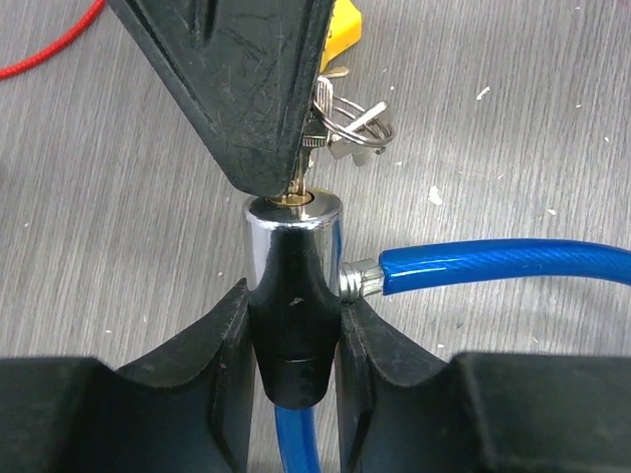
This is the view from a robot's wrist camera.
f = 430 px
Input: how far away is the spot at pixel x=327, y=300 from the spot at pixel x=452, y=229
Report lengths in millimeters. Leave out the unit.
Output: 158
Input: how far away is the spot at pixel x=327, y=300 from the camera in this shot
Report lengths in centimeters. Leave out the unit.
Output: 10.6
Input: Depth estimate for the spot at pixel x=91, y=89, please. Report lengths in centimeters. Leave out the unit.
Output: 27.3
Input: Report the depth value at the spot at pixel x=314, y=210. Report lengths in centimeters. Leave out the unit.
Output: 10.0
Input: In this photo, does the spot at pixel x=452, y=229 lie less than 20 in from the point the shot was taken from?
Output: Yes
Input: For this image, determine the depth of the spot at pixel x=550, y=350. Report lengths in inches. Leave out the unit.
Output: 9.2
